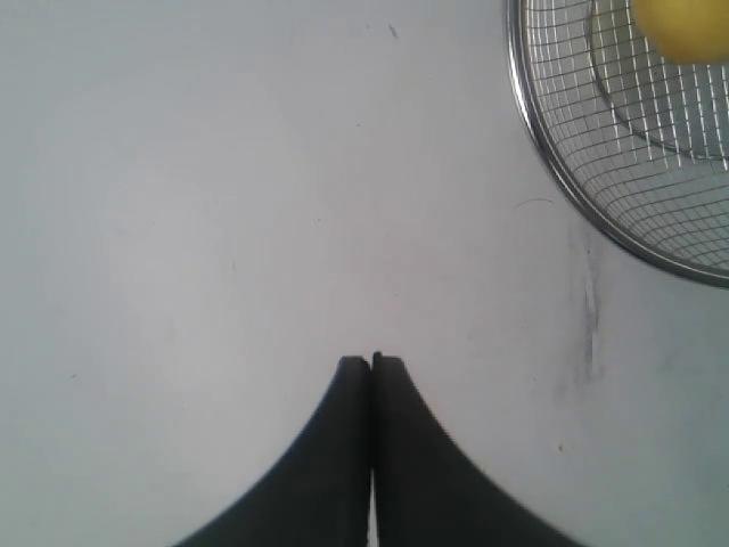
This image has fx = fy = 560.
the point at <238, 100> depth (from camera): 23.7 cm
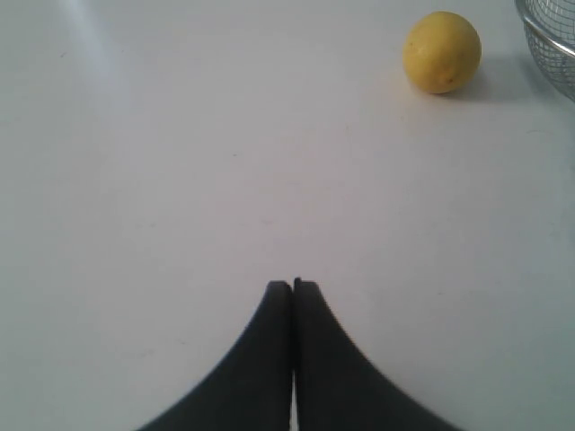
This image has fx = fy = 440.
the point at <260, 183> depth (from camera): 29.6 cm
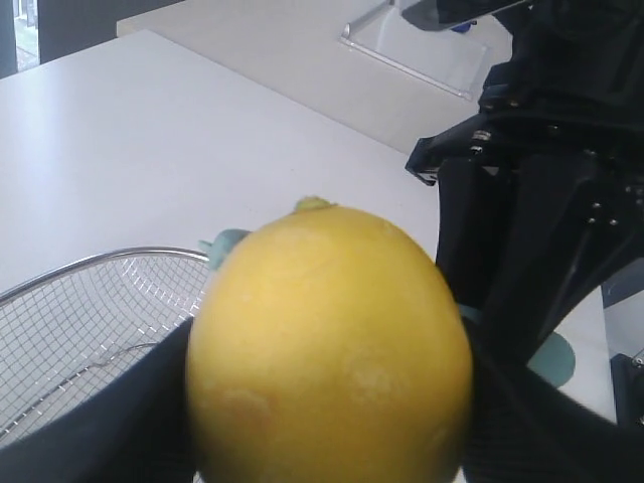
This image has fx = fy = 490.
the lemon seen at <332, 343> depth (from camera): 8.0 cm
